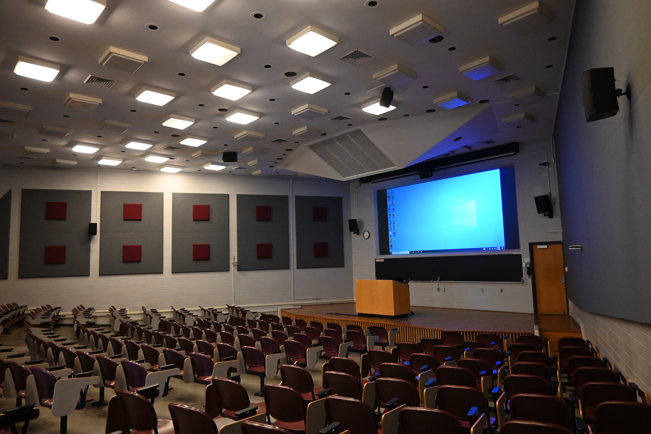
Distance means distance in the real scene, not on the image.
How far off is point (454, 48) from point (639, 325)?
4.33m

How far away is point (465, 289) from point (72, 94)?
10904mm

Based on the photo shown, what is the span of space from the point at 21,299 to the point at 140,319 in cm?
330

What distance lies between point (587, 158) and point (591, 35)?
152 cm

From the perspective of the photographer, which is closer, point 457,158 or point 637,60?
point 637,60

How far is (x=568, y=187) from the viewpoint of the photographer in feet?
24.6

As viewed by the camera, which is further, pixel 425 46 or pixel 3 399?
pixel 425 46

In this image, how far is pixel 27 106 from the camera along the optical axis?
7812mm

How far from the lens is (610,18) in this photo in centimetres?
355

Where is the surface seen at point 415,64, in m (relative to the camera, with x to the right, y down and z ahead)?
(1.45, -2.45, 6.59)

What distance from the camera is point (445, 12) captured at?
5.23 m

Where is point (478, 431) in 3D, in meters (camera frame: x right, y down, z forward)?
(1.00, 1.40, 2.67)

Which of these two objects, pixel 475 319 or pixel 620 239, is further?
pixel 475 319

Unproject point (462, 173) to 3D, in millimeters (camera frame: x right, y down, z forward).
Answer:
(4120, -1300, 12328)

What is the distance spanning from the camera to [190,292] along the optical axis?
13609mm

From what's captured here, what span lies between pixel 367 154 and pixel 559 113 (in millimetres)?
4162

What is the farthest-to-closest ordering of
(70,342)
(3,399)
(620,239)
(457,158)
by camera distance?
(457,158)
(70,342)
(3,399)
(620,239)

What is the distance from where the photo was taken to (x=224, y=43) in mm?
5750

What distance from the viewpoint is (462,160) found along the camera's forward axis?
40.1 ft

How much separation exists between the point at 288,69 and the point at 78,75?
343 centimetres

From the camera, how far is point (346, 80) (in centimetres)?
714

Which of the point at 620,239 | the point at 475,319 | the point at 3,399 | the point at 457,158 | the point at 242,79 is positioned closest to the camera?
the point at 620,239

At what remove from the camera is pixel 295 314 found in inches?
496
